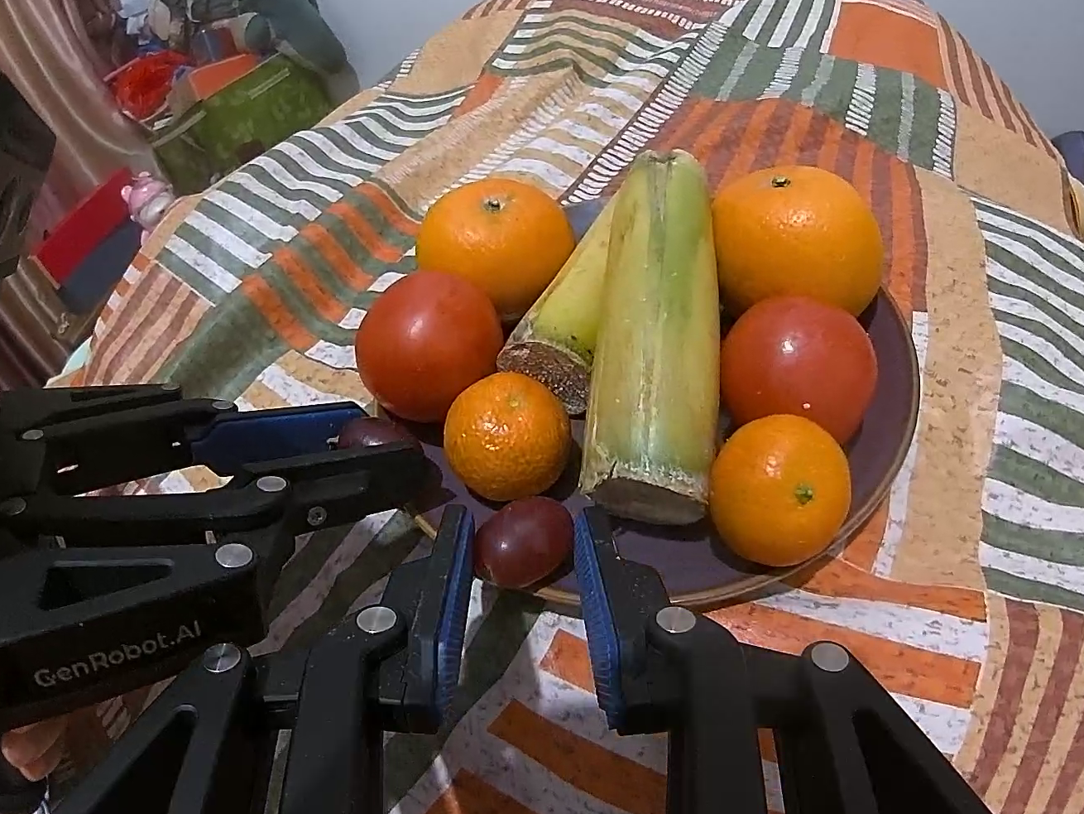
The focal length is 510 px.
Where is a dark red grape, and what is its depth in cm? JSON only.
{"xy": [522, 544], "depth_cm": 11.4}
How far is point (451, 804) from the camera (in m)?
0.095
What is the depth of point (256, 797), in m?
0.051
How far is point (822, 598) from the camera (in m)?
0.109
